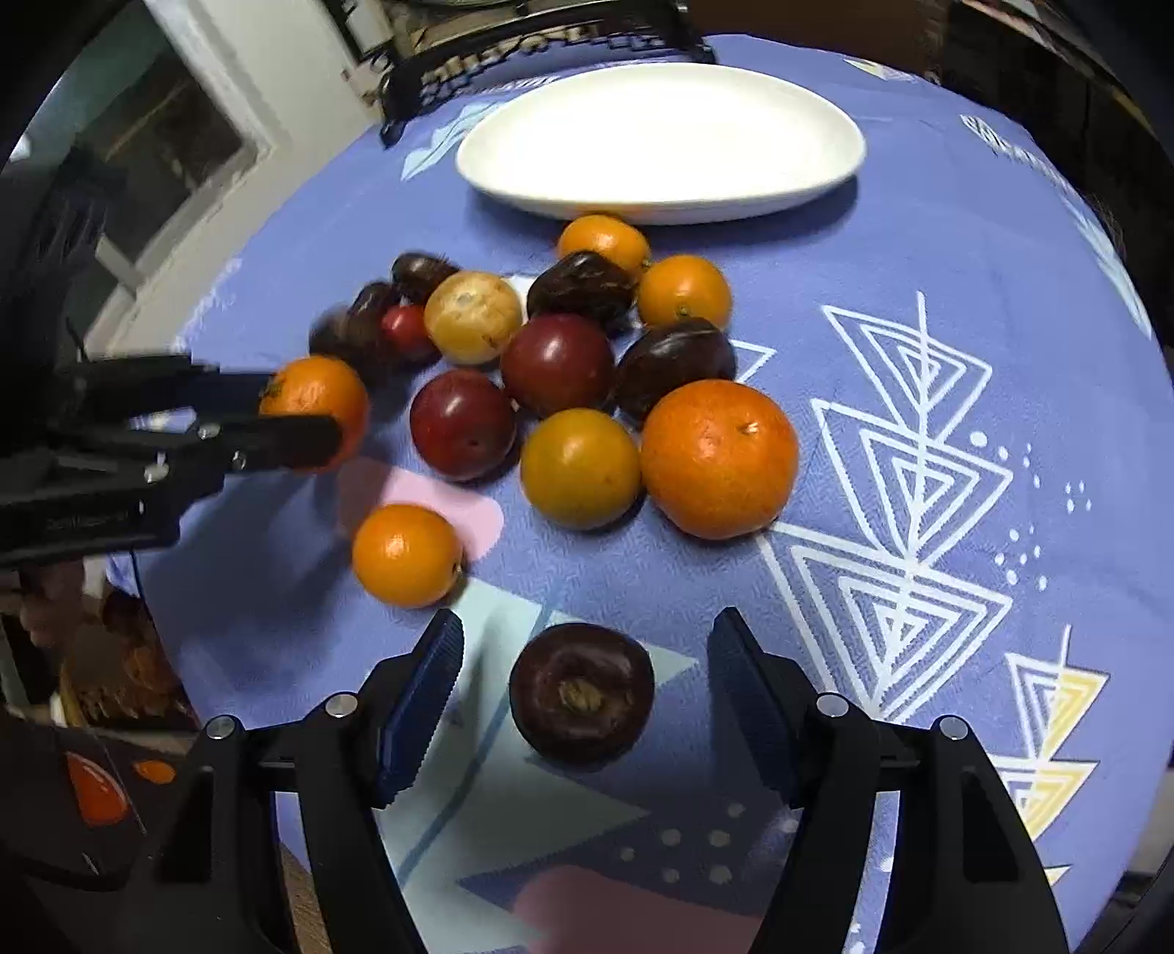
The width across the yellow fruit at (580, 461) works out to four centimetres.
Between the white plate at (654, 144) and the dark brown round fruit at (580, 680), the distance is thirty centimetres.
Of the yellow fruit at (580, 461) and the white plate, the lower depth value goes to the yellow fruit.
